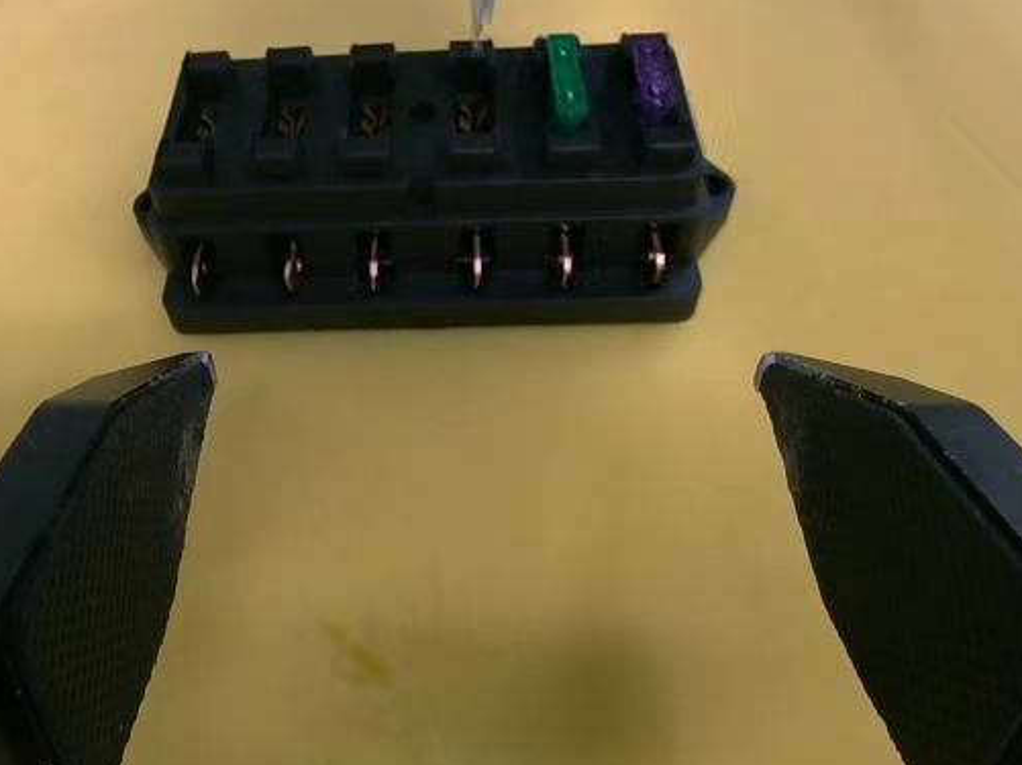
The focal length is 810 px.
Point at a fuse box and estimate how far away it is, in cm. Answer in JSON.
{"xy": [433, 194], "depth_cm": 12.8}
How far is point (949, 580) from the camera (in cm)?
6.5
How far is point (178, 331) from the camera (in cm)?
14.6
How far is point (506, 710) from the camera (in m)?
0.107
